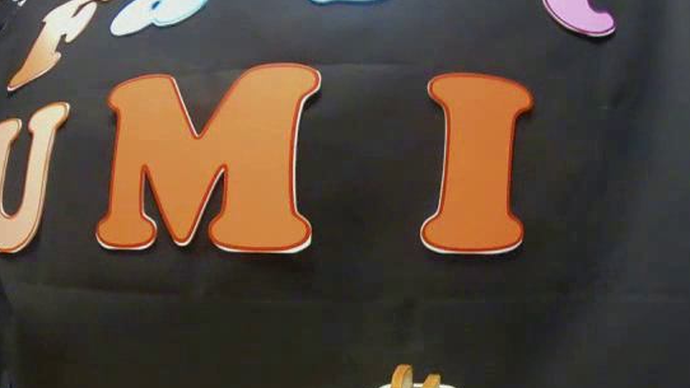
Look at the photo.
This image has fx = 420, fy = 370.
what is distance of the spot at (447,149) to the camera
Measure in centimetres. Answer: Around 60.7 centimetres.
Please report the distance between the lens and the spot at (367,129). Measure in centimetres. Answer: Around 61.3 centimetres.
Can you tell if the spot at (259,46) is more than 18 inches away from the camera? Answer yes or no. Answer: Yes.
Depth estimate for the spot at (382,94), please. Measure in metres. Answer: Around 0.619 metres.
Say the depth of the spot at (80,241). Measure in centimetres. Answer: Around 62.2 centimetres.
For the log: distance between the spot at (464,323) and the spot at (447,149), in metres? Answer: Around 0.308 metres.
